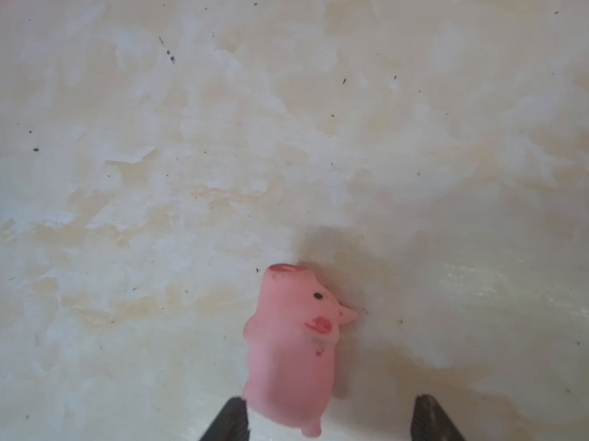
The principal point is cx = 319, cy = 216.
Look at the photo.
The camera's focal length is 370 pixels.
What is the position of the fallen pig in centimetres, measured from the camera along the axes x right, y down, z forward?
=> [-1.0, 3.9, 10.8]
